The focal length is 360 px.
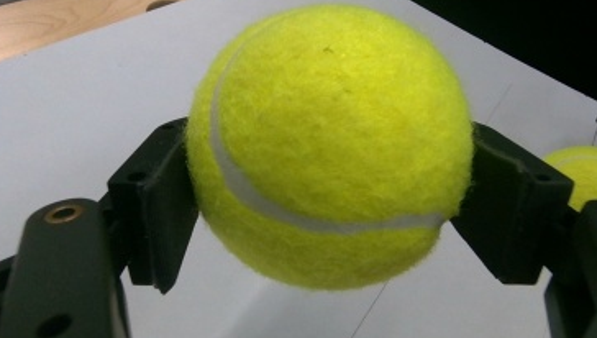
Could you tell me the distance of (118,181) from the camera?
2.91 inches

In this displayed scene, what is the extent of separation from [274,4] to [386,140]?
0.360 meters

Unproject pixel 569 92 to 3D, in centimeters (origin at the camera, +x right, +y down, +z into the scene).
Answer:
(31.1, -8.7, 40.7)

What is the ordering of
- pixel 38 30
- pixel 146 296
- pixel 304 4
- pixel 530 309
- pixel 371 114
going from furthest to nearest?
1. pixel 304 4
2. pixel 38 30
3. pixel 530 309
4. pixel 146 296
5. pixel 371 114

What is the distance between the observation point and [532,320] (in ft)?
0.715

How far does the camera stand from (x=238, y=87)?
0.075 metres

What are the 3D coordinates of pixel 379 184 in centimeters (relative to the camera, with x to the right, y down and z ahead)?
(1.6, 0.3, 6.9)

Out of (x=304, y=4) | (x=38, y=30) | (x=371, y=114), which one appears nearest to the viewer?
(x=371, y=114)

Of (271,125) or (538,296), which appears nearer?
(271,125)

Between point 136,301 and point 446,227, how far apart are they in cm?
20.0

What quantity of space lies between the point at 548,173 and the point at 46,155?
0.812 ft

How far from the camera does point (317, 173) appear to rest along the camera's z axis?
69 mm

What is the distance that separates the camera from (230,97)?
7.6cm

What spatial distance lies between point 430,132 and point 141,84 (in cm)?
24.8

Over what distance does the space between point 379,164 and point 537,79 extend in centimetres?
44.1

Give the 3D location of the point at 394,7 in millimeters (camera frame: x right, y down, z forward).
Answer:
(120, -201, 444)

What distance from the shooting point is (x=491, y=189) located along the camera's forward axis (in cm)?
8.3

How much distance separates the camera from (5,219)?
0.185m

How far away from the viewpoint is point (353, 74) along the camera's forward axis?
0.070 metres

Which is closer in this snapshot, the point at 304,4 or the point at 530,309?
the point at 530,309

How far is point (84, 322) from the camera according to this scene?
0.048 metres

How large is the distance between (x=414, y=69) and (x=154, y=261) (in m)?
0.070

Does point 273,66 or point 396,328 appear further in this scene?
point 396,328
